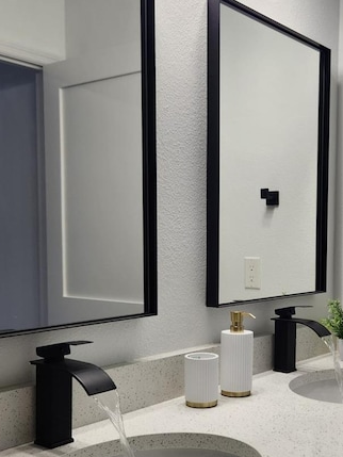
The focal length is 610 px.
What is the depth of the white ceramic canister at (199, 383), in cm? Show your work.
Edge pixels: (202, 351), (202, 408)
Real span ≈ 12.6 cm
Apparent span = 408 - 351 = 57 px
Distance = focal length · real span / apparent span = 610 · 12.6 / 57 = 134.8 cm
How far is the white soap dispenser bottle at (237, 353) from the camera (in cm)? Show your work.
Edge pixels: (237, 310), (236, 397)
Real span ≈ 20.7 cm
Apparent span = √((237 - 236)² + (397 - 310)²) = 87 px
Distance = focal length · real span / apparent span = 610 · 20.7 / 87 = 145.1 cm
